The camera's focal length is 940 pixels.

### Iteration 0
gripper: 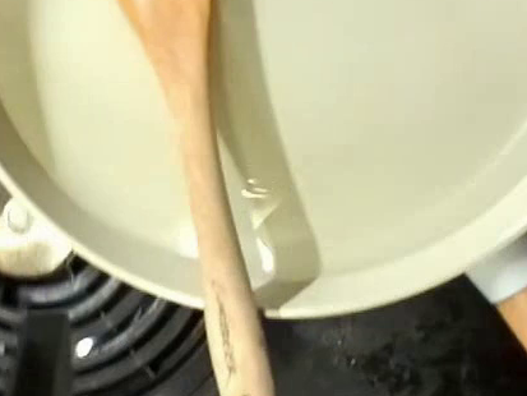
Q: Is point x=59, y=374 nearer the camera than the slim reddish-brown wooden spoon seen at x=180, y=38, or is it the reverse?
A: Point x=59, y=374.

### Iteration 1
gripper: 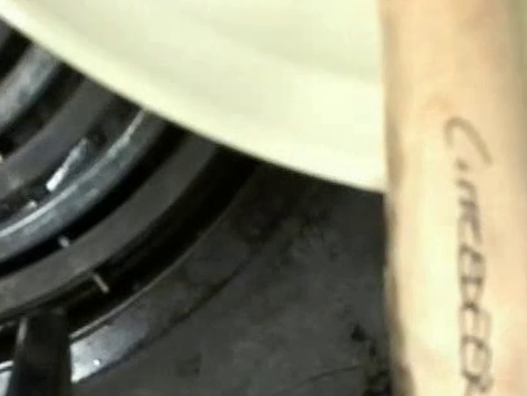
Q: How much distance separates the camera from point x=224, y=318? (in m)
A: 0.221 meters.
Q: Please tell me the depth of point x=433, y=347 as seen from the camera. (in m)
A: 0.127 meters.
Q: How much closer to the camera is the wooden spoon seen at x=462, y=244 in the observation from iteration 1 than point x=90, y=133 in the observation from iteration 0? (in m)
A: 0.293 meters.
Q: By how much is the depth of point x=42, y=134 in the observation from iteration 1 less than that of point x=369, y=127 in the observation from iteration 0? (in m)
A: 0.231 meters.
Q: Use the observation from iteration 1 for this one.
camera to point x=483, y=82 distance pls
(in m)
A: 0.130 meters.
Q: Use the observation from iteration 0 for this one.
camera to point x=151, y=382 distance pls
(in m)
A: 0.452 meters.
